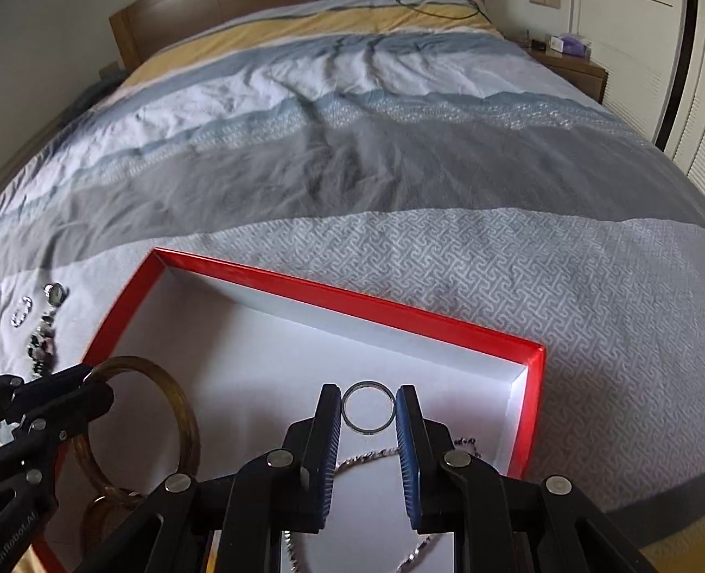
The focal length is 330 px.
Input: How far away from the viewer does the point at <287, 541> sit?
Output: 10.9 cm
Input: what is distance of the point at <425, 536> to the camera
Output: 10.4 cm
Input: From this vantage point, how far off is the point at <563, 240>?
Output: 17.7 cm
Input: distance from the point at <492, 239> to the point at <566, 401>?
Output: 10.2 cm
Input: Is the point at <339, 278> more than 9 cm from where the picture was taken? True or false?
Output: True
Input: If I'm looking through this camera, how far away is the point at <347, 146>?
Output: 27.6 cm
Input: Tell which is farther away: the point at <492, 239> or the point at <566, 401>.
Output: The point at <492, 239>
